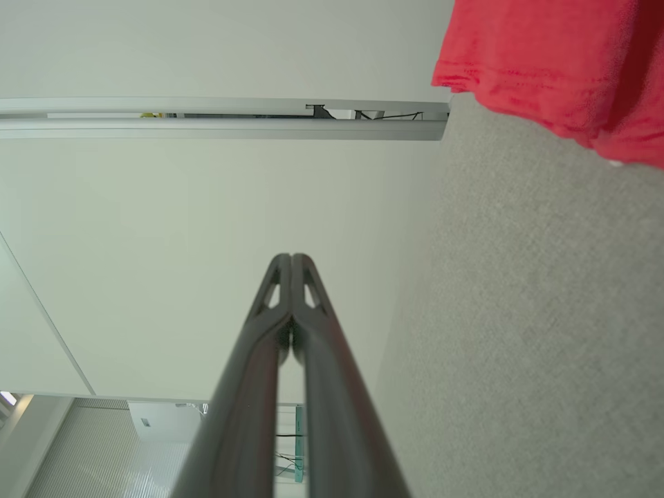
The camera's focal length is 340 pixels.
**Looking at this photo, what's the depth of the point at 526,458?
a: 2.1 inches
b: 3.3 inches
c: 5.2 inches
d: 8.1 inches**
d

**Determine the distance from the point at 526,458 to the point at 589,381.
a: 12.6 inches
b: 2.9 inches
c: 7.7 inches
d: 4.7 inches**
b

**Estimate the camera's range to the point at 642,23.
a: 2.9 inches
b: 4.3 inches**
b

